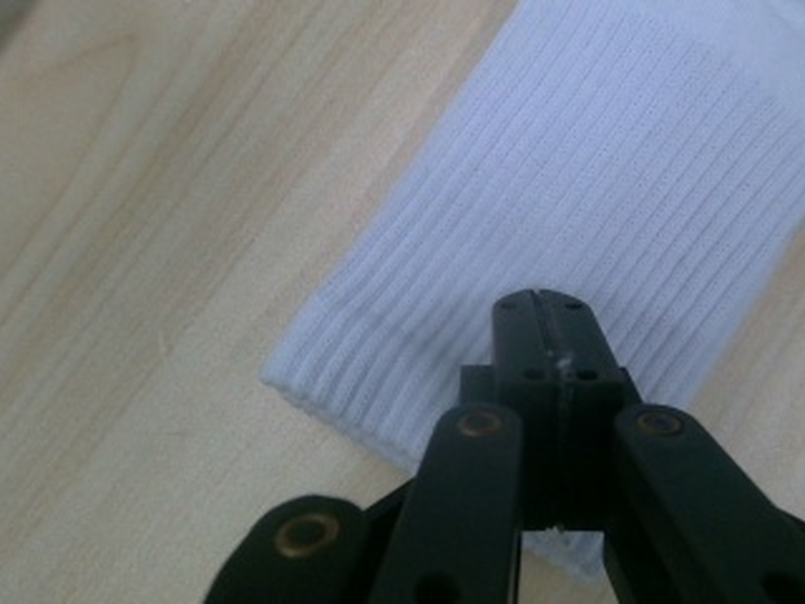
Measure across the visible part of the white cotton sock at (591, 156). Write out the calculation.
Physical size ≈ 7.7 cm
Edges: (479, 66), (756, 288)
Apparent size = √((756 − 479)² + (288 − 66)²) = 355 px
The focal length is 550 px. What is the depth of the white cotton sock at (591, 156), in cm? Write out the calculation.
Depth = focal length × physical size ÷ apparent size = 550 × 7.7 ÷ 355 = 11.9 cm
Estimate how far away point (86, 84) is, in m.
0.12
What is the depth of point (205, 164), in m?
0.12
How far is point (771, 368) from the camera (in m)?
0.12
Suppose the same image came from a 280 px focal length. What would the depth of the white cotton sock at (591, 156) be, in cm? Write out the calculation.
Depth = focal length × physical size ÷ apparent size = 280 × 7.7 ÷ 355 = 6.1 cm
